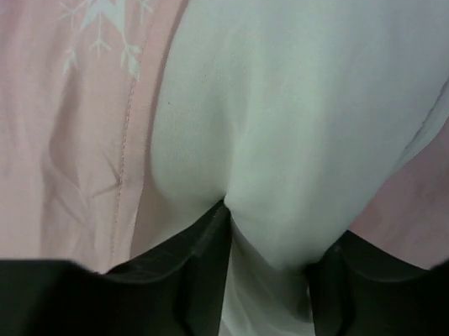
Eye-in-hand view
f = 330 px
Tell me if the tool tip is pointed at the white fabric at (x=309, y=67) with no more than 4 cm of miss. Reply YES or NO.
NO
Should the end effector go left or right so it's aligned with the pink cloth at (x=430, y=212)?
Right
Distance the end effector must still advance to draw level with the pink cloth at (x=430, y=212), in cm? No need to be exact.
Approximately 6 cm
